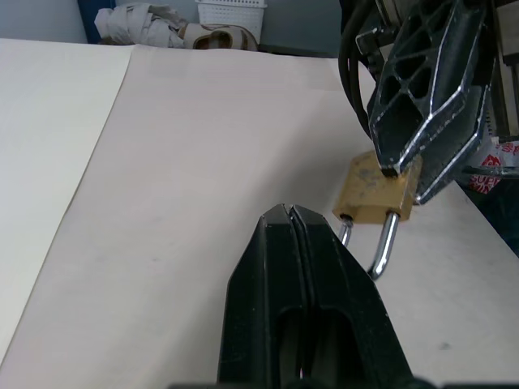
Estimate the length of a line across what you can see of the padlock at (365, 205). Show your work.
Physical size ≈ 2.0 cm
Edges: (339, 196), (403, 220)
Apparent size = √((403 - 339)² + (220 - 196)²) = 68 px
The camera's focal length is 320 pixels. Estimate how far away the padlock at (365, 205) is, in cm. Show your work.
Depth = focal length × physical size / apparent size = 320 × 2.0 / 68 = 9.4 cm
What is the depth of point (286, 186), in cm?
30.6
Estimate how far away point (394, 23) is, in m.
0.123
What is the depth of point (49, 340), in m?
0.193
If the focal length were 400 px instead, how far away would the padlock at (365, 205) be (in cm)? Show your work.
Depth = focal length × physical size / apparent size = 400 × 2.0 / 68 = 11.8 cm
